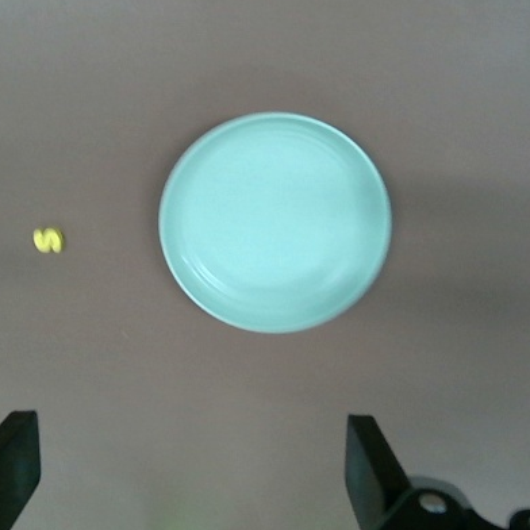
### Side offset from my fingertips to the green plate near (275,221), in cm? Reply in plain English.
Roughly 5.3 centimeters to the right.

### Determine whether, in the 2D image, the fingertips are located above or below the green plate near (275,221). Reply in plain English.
The fingertips appear below the green plate near (275,221) in the 2D image.

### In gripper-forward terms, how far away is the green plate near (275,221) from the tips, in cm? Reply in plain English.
The green plate near (275,221) is 31.4 centimeters ahead.

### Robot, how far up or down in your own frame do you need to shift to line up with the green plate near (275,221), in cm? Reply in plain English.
Shift 3.7 centimeters up to line up.

